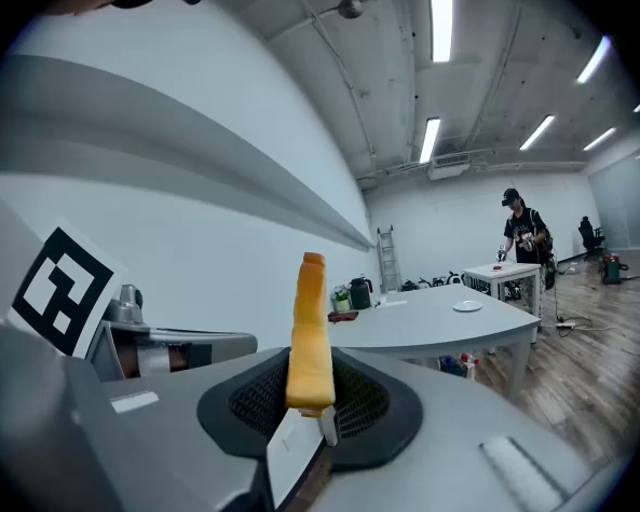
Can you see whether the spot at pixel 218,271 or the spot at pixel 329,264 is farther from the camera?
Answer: spot at pixel 329,264
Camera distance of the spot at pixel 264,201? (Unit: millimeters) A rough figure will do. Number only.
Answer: 685
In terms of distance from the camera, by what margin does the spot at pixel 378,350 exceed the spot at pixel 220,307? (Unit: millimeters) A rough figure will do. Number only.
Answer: 119
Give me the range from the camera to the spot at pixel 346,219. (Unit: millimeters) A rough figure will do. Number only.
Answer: 1430
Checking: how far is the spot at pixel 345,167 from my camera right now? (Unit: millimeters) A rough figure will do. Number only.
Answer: 2328
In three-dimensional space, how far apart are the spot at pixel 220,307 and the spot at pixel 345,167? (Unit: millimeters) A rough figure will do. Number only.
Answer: 2529
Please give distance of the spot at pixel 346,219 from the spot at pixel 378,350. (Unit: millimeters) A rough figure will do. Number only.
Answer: 1125
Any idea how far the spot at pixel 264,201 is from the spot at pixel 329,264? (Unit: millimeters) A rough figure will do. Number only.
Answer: 728
